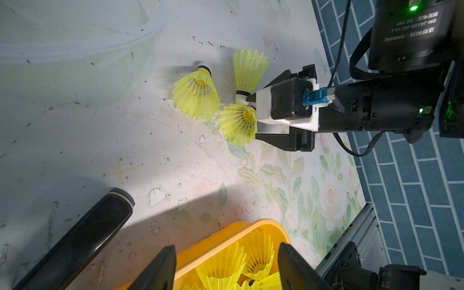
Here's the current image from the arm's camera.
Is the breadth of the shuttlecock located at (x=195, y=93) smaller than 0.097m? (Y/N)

Y.

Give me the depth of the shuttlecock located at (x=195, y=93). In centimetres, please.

About 23.1cm.

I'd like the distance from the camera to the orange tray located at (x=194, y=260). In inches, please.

About 6.0in.

